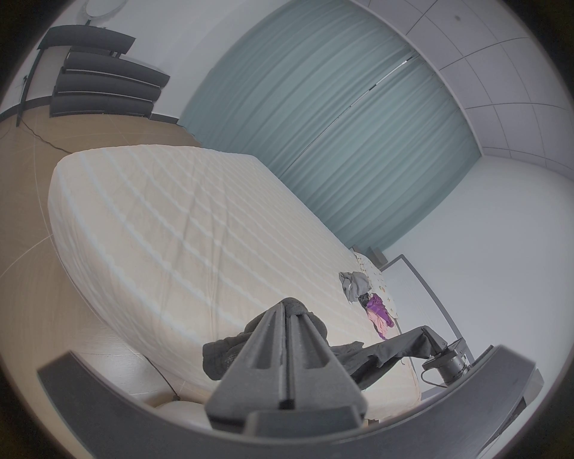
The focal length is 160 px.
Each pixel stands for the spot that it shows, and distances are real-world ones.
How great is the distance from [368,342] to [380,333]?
236 millimetres

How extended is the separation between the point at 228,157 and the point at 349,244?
1751 millimetres

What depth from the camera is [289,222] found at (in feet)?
2.91

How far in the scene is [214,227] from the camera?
16.59 inches

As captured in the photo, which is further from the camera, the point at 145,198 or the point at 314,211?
the point at 314,211

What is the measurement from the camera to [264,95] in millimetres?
1391

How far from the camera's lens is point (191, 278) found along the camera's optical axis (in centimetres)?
27.9

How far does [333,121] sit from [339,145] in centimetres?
27.1

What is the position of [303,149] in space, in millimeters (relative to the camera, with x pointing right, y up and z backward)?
(189, 878, -1592)

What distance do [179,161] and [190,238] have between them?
353mm

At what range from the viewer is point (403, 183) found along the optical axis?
1.56 meters

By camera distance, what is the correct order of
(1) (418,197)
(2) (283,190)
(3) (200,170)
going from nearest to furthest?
1. (3) (200,170)
2. (2) (283,190)
3. (1) (418,197)

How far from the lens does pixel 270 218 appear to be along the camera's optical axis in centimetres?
73.4

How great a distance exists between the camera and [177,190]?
39.5 cm

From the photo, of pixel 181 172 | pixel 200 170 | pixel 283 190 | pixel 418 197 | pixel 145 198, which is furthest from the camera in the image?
pixel 418 197

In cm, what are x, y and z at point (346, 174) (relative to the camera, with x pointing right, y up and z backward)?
(68.0, 62.0, -163.2)

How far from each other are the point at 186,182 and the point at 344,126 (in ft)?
5.47

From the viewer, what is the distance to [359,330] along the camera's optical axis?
2.009 feet

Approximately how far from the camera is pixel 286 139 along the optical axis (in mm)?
1568

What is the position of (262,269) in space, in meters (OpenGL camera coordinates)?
(-0.072, -0.122, -0.456)

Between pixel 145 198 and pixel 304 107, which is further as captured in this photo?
pixel 304 107

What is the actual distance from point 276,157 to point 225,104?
3.055 ft

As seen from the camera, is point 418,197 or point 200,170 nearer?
point 200,170
